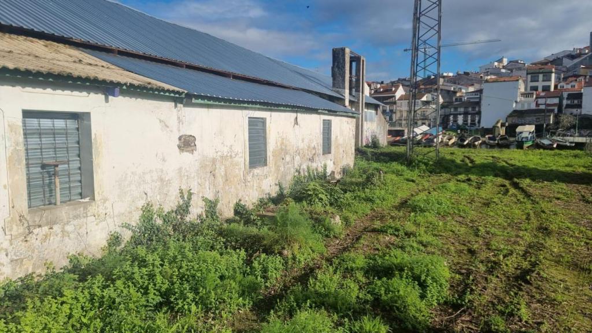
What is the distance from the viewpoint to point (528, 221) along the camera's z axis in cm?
866

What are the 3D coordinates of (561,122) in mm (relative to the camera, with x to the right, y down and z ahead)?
(30334, -5050, 41469)

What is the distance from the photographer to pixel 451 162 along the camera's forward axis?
18234 mm

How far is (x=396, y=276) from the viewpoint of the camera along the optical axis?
5.19 metres

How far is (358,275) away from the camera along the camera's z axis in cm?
541

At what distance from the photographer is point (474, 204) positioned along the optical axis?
1040cm

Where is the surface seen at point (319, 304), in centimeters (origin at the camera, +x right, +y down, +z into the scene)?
(31, 176, 464)

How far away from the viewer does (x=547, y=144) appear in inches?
986

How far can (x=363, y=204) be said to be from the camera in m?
9.89

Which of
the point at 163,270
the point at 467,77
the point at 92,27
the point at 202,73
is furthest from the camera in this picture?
the point at 467,77

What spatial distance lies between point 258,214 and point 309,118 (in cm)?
501

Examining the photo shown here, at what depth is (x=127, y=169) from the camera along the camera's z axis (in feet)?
19.9

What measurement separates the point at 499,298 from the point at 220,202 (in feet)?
18.4

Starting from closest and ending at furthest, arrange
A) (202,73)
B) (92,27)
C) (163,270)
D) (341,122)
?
1. (163,270)
2. (92,27)
3. (202,73)
4. (341,122)

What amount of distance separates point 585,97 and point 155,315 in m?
57.1

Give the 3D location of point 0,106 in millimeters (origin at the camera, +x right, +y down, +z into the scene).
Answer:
(-3619, -734, 4453)

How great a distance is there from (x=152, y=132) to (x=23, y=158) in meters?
2.05

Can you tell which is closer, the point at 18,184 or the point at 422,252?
the point at 18,184

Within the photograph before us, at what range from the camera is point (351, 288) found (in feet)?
16.4

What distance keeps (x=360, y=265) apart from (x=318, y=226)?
77.6 inches

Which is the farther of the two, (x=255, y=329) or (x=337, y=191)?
(x=337, y=191)

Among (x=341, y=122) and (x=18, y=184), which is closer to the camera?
(x=18, y=184)

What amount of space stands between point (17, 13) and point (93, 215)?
4.32m
